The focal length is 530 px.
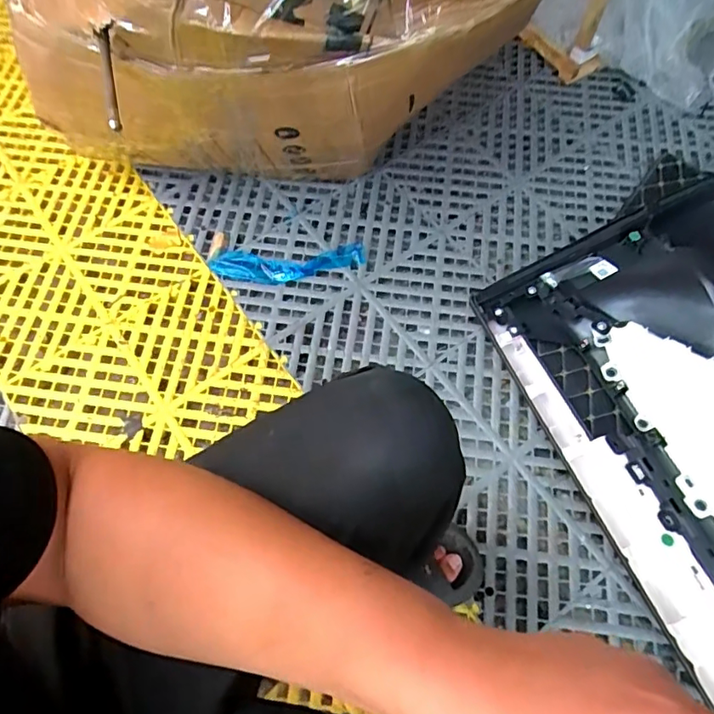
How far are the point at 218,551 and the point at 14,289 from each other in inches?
36.96

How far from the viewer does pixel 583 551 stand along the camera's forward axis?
0.78 m

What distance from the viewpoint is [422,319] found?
954 millimetres

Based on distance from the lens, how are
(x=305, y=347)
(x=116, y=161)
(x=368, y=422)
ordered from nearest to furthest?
(x=368, y=422) < (x=305, y=347) < (x=116, y=161)

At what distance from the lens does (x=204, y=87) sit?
0.72 m

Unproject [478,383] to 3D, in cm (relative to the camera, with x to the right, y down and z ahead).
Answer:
(20.5, 4.5, 90.0)

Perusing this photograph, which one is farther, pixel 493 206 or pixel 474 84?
pixel 474 84

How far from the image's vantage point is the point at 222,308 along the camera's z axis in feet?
3.15

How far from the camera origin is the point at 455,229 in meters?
1.04

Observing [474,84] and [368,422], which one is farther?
[474,84]

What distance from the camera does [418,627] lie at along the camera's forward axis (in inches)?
8.70

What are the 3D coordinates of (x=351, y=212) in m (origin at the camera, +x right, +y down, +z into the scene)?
(-0.011, -0.286, 1.059)

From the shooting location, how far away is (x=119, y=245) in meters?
1.02

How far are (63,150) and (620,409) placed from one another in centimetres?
122.3

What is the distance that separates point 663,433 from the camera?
79.6 cm

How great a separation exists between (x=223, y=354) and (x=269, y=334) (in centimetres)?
8.5

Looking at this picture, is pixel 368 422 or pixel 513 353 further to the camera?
pixel 513 353

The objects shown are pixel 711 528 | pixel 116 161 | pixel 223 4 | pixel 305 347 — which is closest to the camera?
pixel 223 4

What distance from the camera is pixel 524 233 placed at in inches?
41.22

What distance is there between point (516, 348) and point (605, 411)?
6.82 inches

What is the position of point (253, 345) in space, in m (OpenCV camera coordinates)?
(-0.180, -0.020, 0.928)

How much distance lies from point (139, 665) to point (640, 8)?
132.9 cm

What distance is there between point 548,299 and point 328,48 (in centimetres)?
53.6
